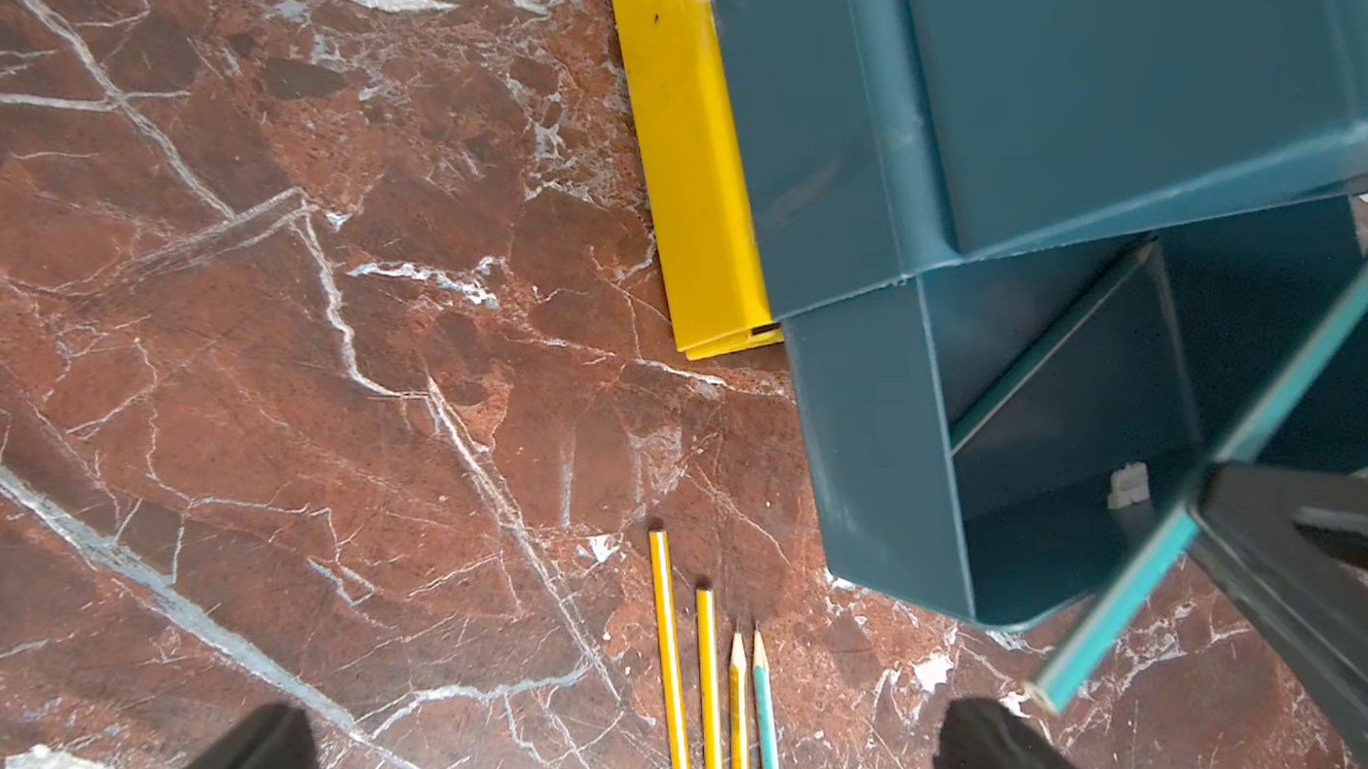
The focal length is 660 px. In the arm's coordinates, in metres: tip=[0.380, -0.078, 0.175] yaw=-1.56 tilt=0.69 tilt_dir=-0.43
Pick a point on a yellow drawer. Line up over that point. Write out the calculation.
Yellow drawer: at (663, 89)
Spot straight below the gripper: (481, 570)
Error right in the picture ~ 0.057 m
Error up in the picture ~ 0.166 m
Picture right, in the arm's axes = (cos(yaw), sin(yaw)) = (cos(-1.56), sin(-1.56)) = (0.011, -1.000)
Picture up, in the arm's axes = (-sin(yaw), cos(yaw)) = (1.000, 0.011)
Move = error right * picture right + error up * picture up = 0.057 * (0.011, -1.000) + 0.166 * (1.000, 0.011) = (0.167, -0.055) m
Goal = tip + move = (0.380, -0.078) + (0.167, -0.055) = (0.547, -0.133) m
Length of the move = sqrt(0.167**2 + (-0.055)**2) = 0.176 m
Already lined up (within 0.02 m)? 0.176 >= 0.02, so no
